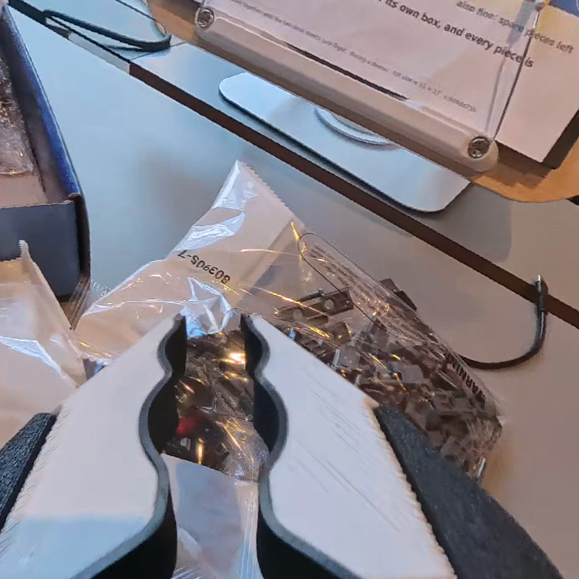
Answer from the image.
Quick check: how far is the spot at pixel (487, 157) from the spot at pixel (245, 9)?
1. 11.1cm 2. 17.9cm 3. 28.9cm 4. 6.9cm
2
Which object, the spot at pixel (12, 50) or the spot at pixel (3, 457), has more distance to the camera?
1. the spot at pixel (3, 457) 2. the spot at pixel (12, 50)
2
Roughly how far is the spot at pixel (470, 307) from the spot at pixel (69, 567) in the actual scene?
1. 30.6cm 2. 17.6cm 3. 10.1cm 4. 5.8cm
1
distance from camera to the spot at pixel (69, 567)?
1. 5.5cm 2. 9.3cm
1
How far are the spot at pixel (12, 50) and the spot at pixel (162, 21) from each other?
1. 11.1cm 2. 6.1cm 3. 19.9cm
1
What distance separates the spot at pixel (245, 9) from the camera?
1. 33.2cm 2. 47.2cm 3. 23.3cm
1
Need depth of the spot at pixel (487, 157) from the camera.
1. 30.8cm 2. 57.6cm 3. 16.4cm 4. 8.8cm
1
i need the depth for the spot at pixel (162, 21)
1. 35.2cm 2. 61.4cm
1
